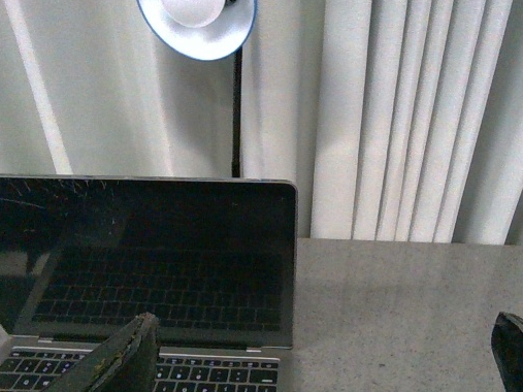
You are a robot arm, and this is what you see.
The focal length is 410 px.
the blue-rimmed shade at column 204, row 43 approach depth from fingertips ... 0.36 m
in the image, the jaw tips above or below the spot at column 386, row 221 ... below
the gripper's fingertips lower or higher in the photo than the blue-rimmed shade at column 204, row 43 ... lower
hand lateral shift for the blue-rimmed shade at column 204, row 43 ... left by 0.09 m
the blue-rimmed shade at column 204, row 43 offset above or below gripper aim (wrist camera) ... up by 0.03 m
